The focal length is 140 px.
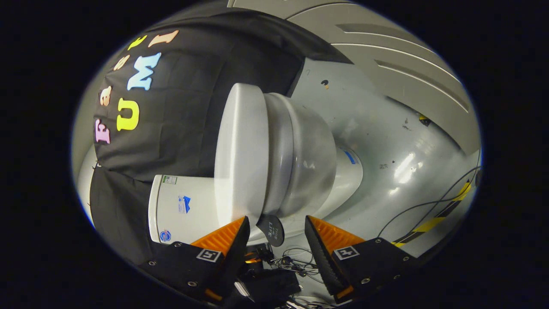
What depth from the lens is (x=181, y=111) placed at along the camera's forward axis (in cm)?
77.1

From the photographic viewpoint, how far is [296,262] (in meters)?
0.570

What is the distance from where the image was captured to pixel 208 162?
1089 mm

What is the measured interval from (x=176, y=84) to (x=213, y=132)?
530 millimetres

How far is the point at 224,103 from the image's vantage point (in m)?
0.855

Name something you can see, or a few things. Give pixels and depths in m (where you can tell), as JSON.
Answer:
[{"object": "smooth white plastic toilet lid", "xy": [240, 154]}, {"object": "boxy white ceramic tank", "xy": [180, 205], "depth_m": 0.396}, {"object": "yellow-and-black striped tape strip", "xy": [437, 221]}, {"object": "shiny grey floor", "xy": [386, 141], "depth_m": 0.368}, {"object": "small dark round tag", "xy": [271, 229]}, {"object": "glossy white ceramic toilet bowl", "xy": [300, 163]}]

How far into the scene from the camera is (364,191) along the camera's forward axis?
40.6 centimetres

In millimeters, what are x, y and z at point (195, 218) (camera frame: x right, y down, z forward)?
(-291, 235, 391)

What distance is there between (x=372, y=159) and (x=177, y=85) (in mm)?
1207

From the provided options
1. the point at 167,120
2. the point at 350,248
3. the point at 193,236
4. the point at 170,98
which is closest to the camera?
the point at 350,248

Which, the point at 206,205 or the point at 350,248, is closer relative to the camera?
the point at 350,248

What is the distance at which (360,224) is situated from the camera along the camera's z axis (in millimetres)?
376

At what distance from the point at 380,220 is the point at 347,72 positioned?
2.473 ft

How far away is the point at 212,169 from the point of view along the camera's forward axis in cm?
113.6

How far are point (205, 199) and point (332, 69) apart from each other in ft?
3.191

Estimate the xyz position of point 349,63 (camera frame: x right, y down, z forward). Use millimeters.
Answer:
(372, -579, 491)

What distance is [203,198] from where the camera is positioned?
46.2cm

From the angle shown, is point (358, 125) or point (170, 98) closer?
point (358, 125)
